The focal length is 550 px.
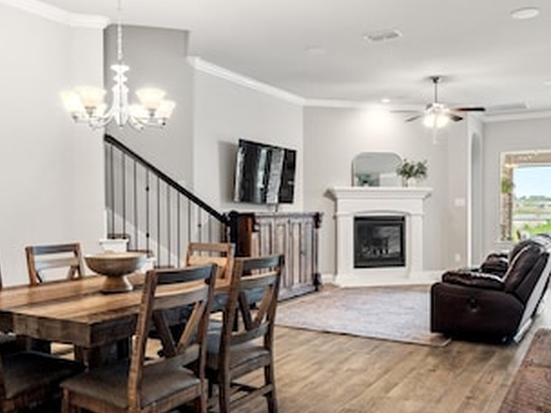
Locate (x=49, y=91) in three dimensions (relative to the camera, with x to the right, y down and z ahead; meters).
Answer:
(-1.92, -0.98, 4.73)

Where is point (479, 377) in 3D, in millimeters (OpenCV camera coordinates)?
(1467, 1232, 3864)

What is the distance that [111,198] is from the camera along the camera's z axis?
19.5ft

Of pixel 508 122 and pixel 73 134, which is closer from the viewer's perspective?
pixel 73 134

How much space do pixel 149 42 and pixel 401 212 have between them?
15.9 feet

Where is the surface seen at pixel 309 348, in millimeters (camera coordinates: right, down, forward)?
(294, 1236, 4707)

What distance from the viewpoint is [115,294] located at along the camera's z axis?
289cm

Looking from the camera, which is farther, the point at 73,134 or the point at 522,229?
the point at 522,229

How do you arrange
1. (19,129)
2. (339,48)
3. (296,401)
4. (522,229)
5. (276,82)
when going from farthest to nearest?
(522,229) → (276,82) → (339,48) → (19,129) → (296,401)

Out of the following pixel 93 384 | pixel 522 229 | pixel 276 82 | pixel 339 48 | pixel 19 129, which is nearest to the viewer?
pixel 93 384

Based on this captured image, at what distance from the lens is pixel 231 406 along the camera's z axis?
9.23 ft

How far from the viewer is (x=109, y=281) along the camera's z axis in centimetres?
297

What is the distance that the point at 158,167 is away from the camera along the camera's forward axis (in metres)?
6.32

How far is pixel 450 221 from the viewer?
922 cm

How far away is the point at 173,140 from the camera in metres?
6.41

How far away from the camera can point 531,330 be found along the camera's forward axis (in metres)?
5.49

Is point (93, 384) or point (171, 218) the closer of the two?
point (93, 384)

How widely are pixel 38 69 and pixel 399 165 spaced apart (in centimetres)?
611

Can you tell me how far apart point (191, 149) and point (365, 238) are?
3.65 metres

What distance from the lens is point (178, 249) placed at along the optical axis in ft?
20.9

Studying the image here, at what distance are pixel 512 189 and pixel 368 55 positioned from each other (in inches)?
209

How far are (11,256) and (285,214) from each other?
3.69 metres

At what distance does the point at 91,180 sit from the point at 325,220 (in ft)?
14.8
